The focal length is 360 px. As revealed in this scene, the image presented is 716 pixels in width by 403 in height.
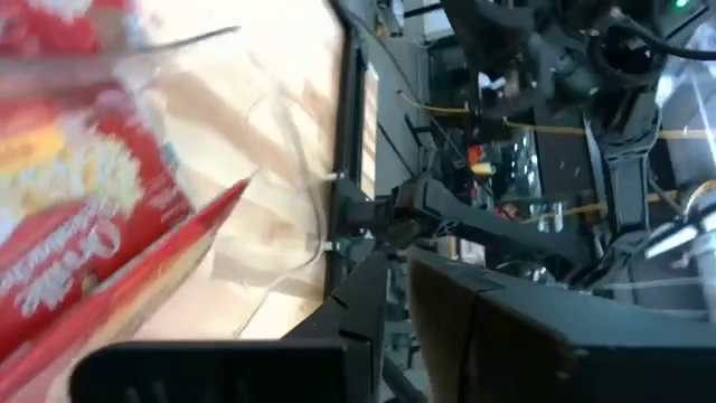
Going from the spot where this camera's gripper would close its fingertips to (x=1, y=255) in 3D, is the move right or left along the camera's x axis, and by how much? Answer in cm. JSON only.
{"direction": "left", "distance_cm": 16.6}

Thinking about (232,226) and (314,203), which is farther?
(314,203)

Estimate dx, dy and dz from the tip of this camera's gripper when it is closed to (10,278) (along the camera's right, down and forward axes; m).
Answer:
(-0.165, 0.013, 0.049)

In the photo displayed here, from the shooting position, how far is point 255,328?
38.6 cm

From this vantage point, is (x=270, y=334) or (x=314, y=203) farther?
(x=314, y=203)

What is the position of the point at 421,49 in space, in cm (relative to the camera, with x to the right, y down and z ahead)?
(74.6, -193.3, 448.9)

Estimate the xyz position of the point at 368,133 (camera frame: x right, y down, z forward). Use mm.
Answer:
(16, -150, 761)

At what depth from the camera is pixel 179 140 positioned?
0.996 feet

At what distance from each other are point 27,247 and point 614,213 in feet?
1.865

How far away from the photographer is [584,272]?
52.4 centimetres

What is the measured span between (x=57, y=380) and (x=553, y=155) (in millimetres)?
4135

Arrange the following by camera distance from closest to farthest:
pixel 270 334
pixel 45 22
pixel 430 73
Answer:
pixel 45 22 → pixel 270 334 → pixel 430 73

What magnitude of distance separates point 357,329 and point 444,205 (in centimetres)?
46.4

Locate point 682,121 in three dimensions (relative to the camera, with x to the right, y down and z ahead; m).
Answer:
(3.154, -0.821, 3.510)

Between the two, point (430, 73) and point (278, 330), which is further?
point (430, 73)

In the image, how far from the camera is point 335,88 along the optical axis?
64.1cm

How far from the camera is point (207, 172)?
1.094ft

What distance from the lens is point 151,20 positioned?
0.911 feet

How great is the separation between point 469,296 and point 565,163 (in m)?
4.126

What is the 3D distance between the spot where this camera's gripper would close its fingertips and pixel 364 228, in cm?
46.6

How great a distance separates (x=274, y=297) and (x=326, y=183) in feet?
0.732

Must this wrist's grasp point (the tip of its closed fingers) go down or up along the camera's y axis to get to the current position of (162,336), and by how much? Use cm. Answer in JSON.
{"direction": "down", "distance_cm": 7.9}

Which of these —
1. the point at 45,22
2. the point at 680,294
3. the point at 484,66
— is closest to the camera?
the point at 45,22

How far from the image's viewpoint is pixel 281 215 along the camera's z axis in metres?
0.456

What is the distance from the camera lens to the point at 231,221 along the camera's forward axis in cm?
35.9

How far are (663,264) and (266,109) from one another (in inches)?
161.19

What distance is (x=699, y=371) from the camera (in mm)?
34
